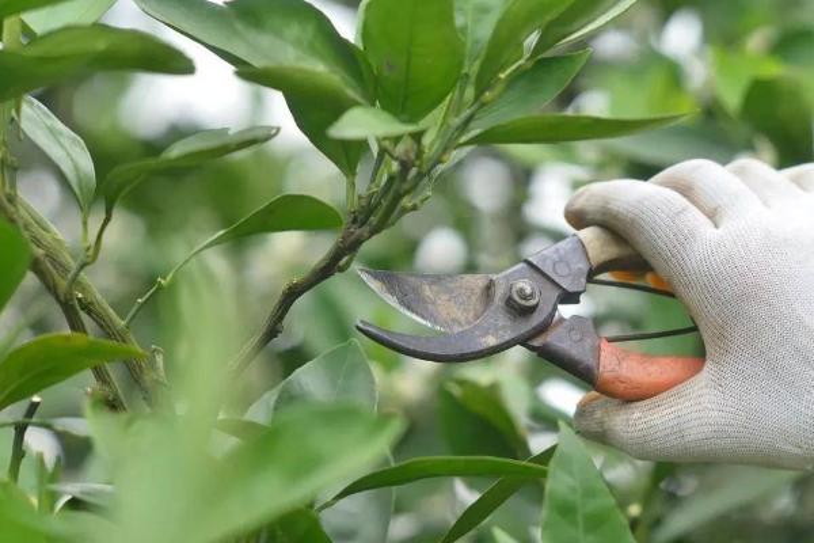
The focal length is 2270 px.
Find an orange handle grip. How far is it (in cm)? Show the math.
Position in the image: (641, 372)
Edges: (597, 373), (703, 367)
Size in pixels = √((703 − 597)² + (373 − 367)²) = 106 px
True size ≈ 4.5 cm
Distance = focal length × true size / size in pixels = 2270 × 4.5 / 106 = 96.4 cm
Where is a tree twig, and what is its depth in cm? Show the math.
Position in the image: (21, 440)
Edges: (10, 479), (34, 397)
Size in pixels = √((34 − 10)² + (479 − 397)²) = 85 px
True size ≈ 3.3 cm
Distance = focal length × true size / size in pixels = 2270 × 3.3 / 85 = 88.1 cm
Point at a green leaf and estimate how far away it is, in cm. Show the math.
Position in the image: (566, 129)
Edges: (463, 143), (685, 116)
Size in pixels = √((685 − 463)² + (143 − 116)²) = 224 px
True size ≈ 8.3 cm
Distance = focal length × true size / size in pixels = 2270 × 8.3 / 224 = 84.1 cm
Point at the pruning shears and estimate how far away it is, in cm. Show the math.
Position in the image: (528, 316)
Edges: (365, 281), (702, 360)
Size in pixels = √((702 − 365)² + (360 − 281)²) = 346 px
True size ≈ 14.3 cm
Distance = focal length × true size / size in pixels = 2270 × 14.3 / 346 = 93.8 cm
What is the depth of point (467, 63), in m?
0.830
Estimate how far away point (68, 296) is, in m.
0.827
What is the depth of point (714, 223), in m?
0.976
